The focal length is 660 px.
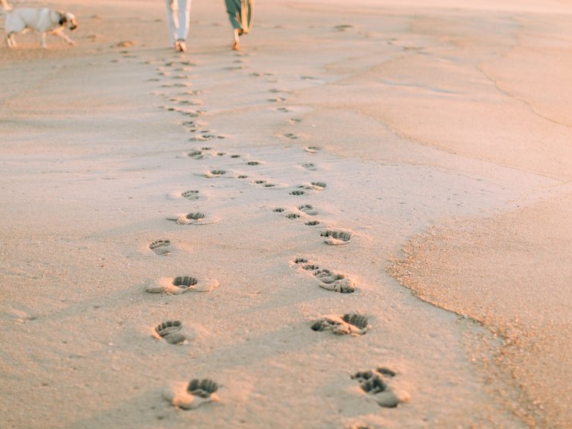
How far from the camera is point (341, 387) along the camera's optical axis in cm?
193

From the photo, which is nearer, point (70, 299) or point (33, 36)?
point (70, 299)

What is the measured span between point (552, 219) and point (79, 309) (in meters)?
2.26

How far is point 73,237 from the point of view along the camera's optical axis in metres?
2.96

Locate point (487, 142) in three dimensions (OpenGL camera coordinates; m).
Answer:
(1.38, 0.50, -4.48)

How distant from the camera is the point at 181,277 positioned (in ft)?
8.55

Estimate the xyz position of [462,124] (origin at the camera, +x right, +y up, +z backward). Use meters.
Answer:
(1.31, 0.66, -4.84)

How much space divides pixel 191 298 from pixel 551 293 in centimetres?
139

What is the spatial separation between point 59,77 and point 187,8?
1731 millimetres

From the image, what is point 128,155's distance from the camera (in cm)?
423

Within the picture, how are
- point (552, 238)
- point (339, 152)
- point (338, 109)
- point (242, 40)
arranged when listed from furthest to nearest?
1. point (242, 40)
2. point (338, 109)
3. point (339, 152)
4. point (552, 238)

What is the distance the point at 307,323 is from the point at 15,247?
4.54 feet

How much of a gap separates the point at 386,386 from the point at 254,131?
2.97 metres

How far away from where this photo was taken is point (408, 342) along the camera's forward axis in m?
2.16

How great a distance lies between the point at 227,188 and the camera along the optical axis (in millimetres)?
3590

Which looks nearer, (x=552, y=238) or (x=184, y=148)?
(x=552, y=238)

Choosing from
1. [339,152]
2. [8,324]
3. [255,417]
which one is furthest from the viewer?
[339,152]

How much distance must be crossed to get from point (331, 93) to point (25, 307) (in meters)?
3.75

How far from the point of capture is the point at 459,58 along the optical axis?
685 centimetres

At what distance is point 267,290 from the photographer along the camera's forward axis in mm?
2517

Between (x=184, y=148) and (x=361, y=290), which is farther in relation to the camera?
(x=184, y=148)

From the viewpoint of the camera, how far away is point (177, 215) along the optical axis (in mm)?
3219

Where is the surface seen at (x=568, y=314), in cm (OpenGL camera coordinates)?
(104, -37, -238)
